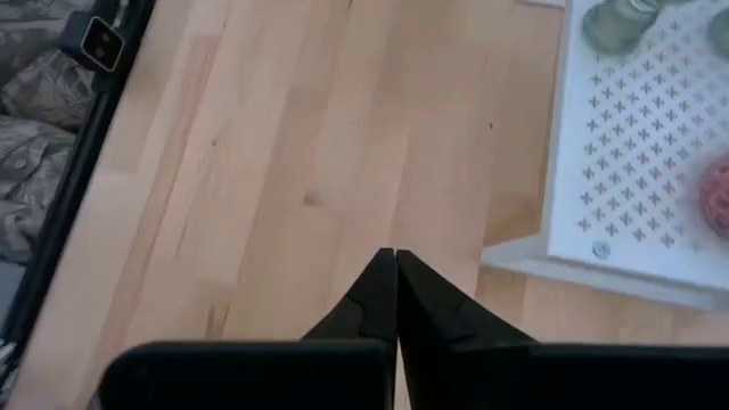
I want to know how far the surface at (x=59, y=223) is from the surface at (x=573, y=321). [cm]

53 cm or so.

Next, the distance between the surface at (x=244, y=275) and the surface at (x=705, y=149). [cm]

Somewhere around 38 cm.

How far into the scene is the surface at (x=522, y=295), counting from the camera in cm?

Estimated at 36 cm.

